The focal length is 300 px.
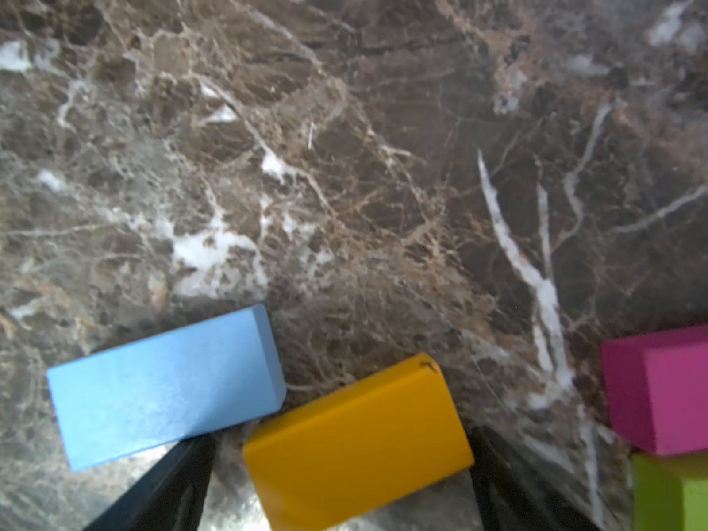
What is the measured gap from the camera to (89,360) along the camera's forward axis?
78mm

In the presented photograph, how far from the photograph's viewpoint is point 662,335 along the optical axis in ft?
0.33

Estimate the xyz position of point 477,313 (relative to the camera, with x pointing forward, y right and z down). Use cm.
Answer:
(10.2, 4.0, 1.5)

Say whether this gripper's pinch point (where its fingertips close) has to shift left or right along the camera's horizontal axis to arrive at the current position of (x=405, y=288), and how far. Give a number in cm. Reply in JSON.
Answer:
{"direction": "right", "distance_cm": 2.2}

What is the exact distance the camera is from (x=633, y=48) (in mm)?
109

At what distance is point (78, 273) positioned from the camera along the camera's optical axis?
3.63 inches

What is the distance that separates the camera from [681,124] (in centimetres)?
11.0

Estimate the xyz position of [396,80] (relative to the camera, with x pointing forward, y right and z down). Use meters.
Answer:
(0.102, 0.014, -0.058)

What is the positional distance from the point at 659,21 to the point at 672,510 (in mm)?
145

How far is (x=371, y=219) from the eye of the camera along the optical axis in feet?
0.33

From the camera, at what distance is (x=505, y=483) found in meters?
0.08

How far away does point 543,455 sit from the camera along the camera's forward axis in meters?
0.10

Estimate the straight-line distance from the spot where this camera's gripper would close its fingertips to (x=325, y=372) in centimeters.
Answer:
2.1

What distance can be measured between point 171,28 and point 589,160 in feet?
0.48

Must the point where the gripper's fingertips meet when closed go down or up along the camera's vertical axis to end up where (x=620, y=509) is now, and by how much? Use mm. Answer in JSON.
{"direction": "down", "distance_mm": 22}

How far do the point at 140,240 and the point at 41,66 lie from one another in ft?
0.20

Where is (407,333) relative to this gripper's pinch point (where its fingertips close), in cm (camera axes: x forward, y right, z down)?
(0.6, 2.3, -3.2)

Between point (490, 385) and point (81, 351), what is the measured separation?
5.32 inches

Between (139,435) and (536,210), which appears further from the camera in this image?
(536,210)

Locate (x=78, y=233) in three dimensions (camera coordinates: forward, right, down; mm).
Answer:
(92, -91, -10)

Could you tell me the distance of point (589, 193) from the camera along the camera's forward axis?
106 millimetres

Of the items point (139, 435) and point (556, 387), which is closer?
point (139, 435)

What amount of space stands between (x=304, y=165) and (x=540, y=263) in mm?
84

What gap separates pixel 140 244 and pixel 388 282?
82mm

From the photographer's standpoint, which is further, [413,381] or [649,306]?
[649,306]
